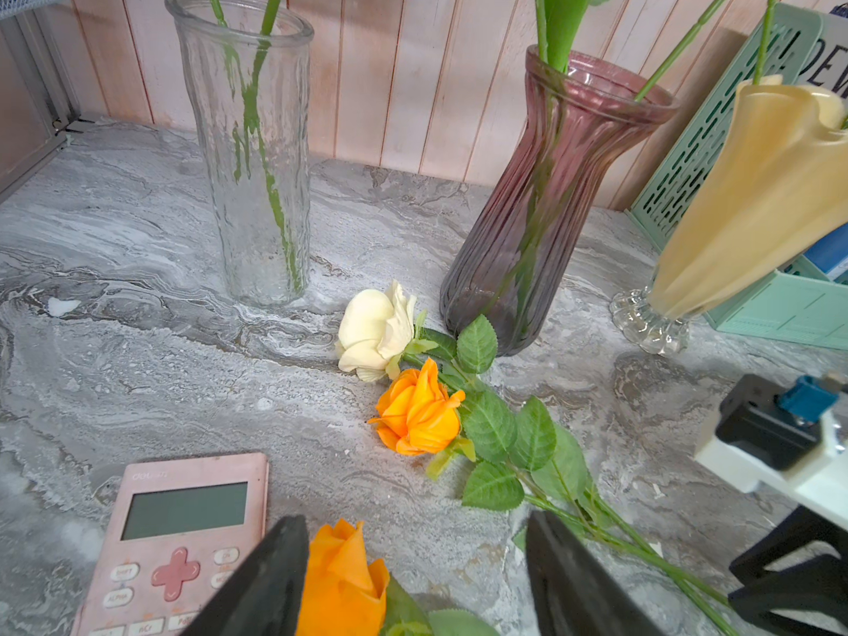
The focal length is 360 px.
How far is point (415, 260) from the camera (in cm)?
40.9
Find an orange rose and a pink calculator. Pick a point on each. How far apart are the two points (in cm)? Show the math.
Orange rose: pixel (420, 423), depth ≈ 22.5 cm
Pink calculator: pixel (186, 520), depth ≈ 20.1 cm
Difference across the image ≈ 13.7 cm
Depth difference = 22.5 − 20.1 = 2.4 cm
Straight-line distance = √(difference across the image² + depth difference²) = √(13.7² + 2.4²) = 13.9 cm
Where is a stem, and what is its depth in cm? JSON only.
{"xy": [768, 23], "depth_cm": 26.0}
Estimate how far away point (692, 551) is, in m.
0.263
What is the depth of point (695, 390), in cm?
37.2
